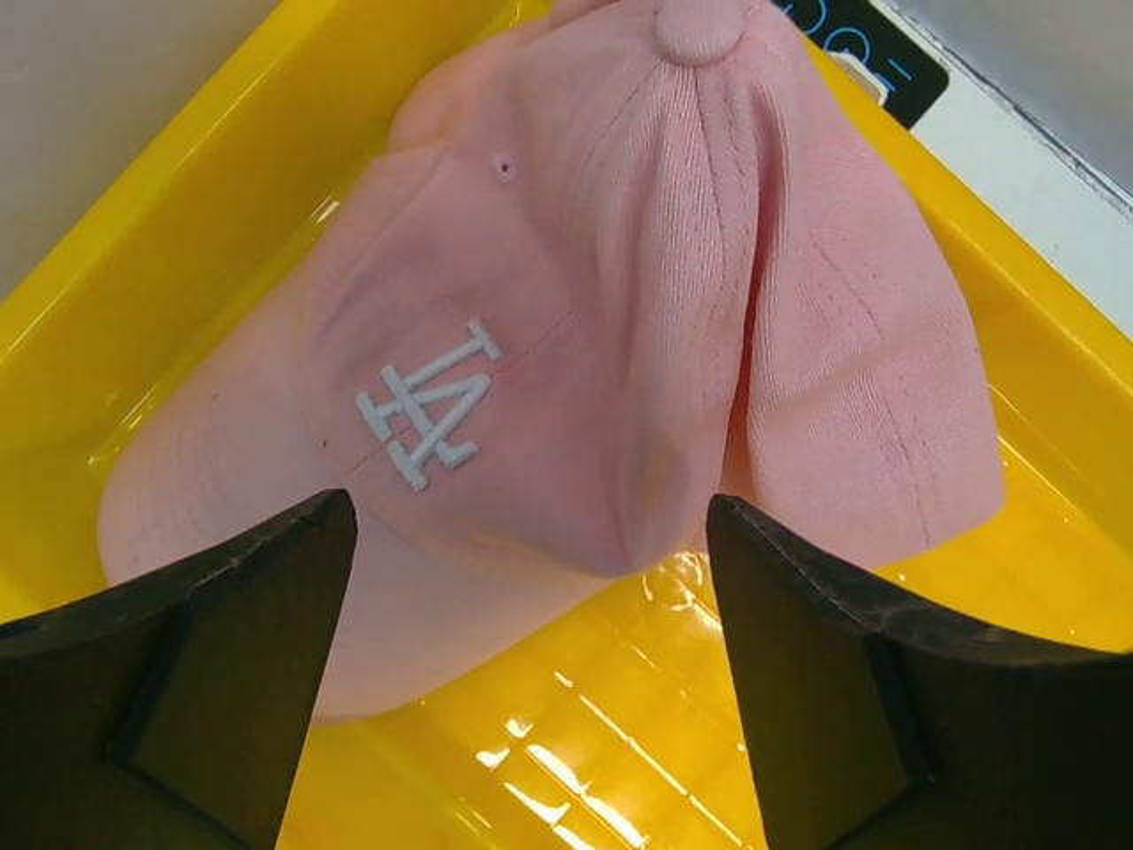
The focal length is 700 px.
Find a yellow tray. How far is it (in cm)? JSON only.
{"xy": [595, 735], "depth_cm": 23.2}
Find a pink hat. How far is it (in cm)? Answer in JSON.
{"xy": [627, 284], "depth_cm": 15.4}
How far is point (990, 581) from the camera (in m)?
0.23
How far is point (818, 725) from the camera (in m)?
0.09
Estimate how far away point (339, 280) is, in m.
0.18
